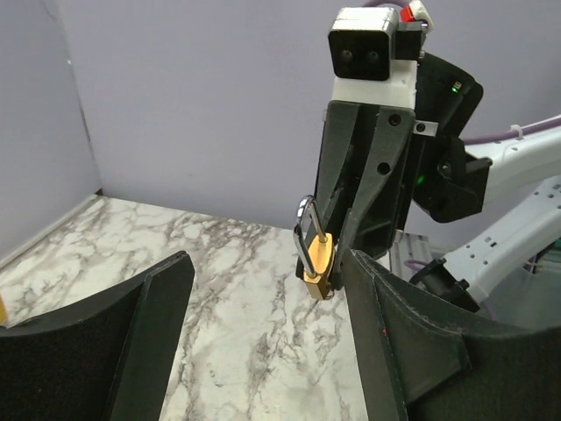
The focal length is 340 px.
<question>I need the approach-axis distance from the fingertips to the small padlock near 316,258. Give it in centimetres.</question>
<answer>Something like 1.8 centimetres.</answer>
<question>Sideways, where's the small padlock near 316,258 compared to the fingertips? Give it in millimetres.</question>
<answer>That's 25 millimetres right.</answer>
